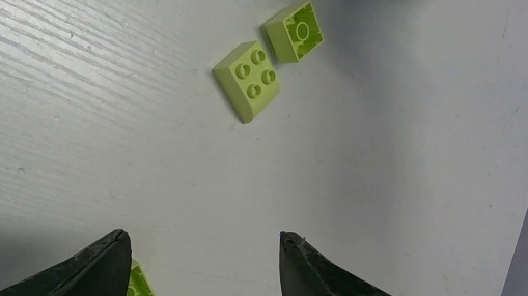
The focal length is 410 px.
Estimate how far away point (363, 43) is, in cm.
36.2
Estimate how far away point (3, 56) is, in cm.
20.4
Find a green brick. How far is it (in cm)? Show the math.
Position in the image: (245, 74)
Edge pixels: (232, 51), (265, 105)
Size in the image = sqrt((265 - 232)^2 + (105 - 51)^2) = 63 px
True size: about 4.3 cm
Depth = focal length * true size / size in the image = 410 * 4.3 / 63 = 28.0 cm
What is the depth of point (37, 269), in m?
0.234
